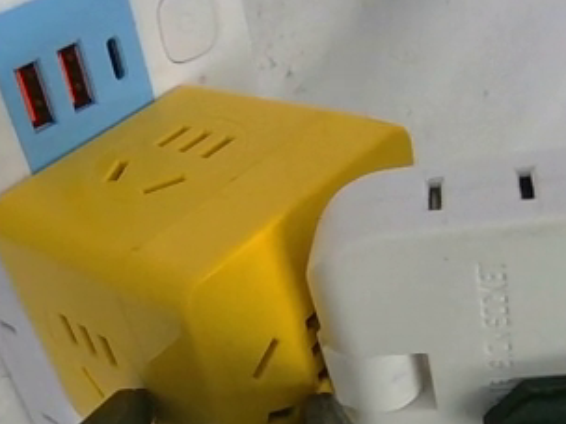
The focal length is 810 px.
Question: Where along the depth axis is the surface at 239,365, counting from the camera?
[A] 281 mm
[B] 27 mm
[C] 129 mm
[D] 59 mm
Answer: C

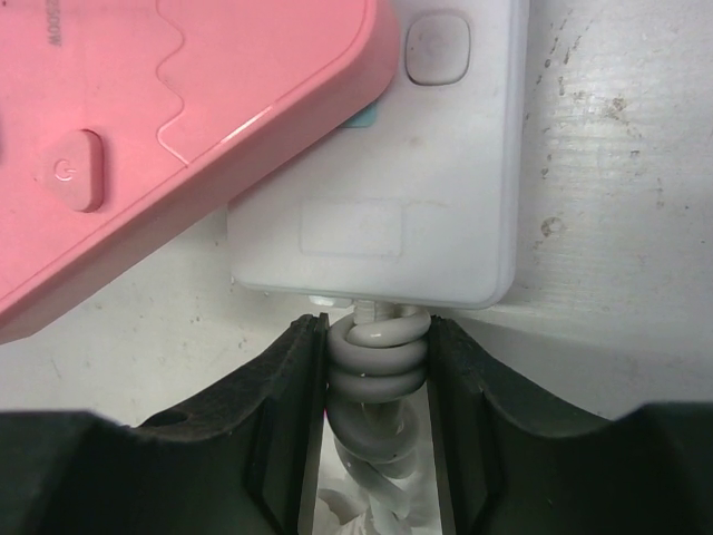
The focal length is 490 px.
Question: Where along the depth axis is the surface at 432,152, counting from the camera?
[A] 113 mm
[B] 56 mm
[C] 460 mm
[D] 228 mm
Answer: A

